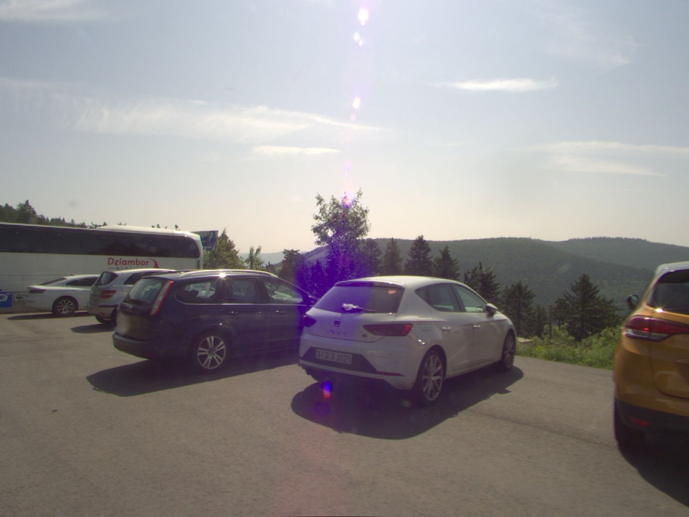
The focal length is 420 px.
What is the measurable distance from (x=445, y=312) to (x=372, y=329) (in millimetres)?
1162

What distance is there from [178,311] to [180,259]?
16317mm

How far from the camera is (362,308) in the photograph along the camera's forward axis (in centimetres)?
484

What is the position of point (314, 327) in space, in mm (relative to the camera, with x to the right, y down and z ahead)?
(-366, 796, 5092)

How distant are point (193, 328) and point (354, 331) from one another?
107 inches

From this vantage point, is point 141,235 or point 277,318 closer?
point 277,318

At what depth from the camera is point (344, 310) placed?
189 inches

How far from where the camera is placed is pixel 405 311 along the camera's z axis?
15.5 feet

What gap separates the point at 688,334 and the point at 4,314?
1815 cm

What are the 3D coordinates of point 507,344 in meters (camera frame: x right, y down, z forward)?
(2.58, 1.31, 6.72)

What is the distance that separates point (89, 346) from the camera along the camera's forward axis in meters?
8.32

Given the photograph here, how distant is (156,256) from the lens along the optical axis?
800 inches

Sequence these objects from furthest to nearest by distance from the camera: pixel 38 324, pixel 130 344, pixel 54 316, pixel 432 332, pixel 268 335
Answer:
pixel 54 316, pixel 38 324, pixel 268 335, pixel 130 344, pixel 432 332

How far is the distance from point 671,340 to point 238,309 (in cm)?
536

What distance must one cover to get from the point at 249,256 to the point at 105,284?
2017 centimetres

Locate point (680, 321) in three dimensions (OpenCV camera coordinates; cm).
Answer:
(253, 46, 324)

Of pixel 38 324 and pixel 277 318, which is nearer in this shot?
pixel 277 318

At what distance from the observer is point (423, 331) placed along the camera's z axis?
186 inches

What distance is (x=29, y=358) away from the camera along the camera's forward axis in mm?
7141

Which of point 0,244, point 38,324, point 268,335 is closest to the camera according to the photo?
point 268,335

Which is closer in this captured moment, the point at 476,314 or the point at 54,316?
the point at 476,314

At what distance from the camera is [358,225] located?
15208mm

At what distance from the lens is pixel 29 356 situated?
7417 mm
